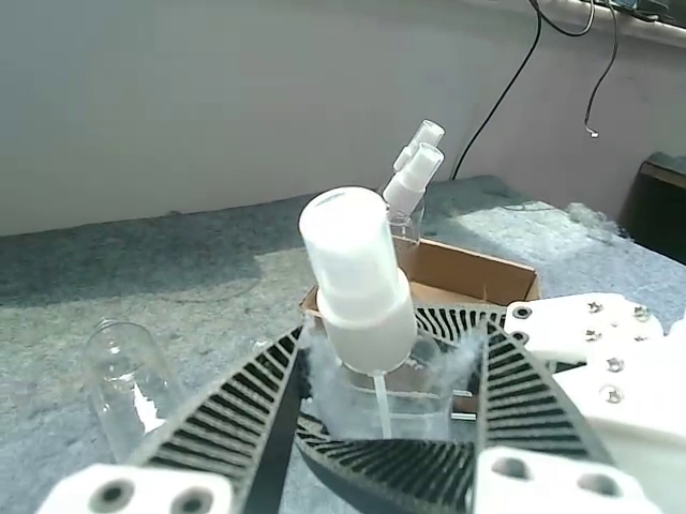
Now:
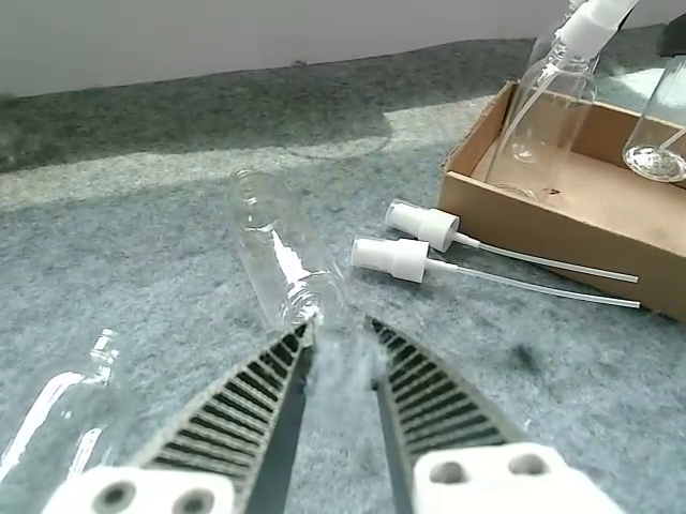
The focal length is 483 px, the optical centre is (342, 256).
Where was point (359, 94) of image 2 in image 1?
[231, 240]
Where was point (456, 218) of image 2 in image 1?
hidden
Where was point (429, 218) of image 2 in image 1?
hidden
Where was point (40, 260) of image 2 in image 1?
out of view
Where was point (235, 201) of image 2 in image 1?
[96, 352]
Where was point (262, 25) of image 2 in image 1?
[136, 181]
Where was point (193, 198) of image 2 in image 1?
[51, 351]
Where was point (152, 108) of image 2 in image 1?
[15, 261]
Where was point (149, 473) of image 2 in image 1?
on the gripper
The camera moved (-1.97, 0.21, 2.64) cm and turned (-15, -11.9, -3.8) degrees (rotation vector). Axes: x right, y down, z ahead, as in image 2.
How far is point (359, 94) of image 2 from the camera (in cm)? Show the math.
Same point in image 1: (231, 240)
Lens distortion: small
Corrected for the turn = (231, 240) rotated by (15, 11.9, 3.8) degrees = (337, 107)
Disparity in x = 337 - 359 = -22 px
Pixels from centre = 337 - 342 = -5 px
Depth = (focal length * move right - pixels from centre * move ahead) / disparity = (483 * (-1.97) - (-5) * 2.64) / (-22) = (-951.51 - (-13.2)) / (-22) = -938.31 / (-22) = 42.7 cm
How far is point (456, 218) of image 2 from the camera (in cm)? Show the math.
Same point in image 1: hidden, so can't triangulate
Depth by eye: about 28.1 cm
